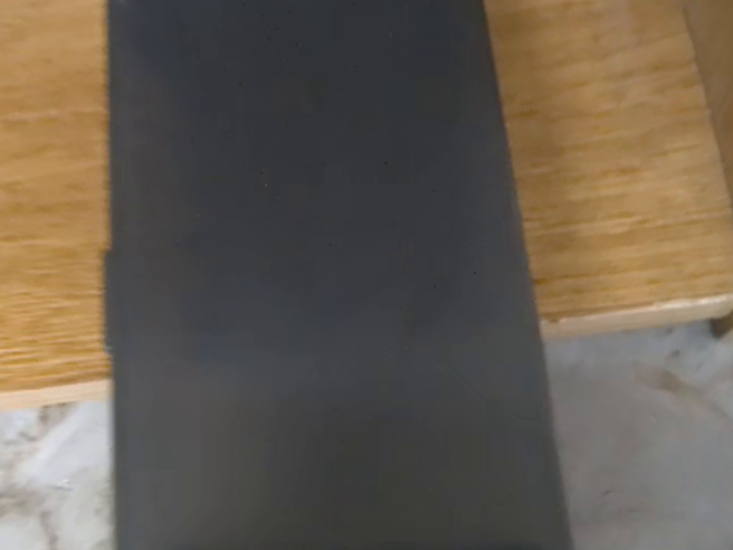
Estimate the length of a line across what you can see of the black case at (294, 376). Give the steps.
Physical size ≈ 6.9 cm
Endpoints: (115, 382), (544, 369)
Size in the image = √((544 - 115)² + (382 - 369)²) = 429 px
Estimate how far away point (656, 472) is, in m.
0.146
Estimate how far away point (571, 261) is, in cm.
13.7
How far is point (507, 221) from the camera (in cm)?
11.8
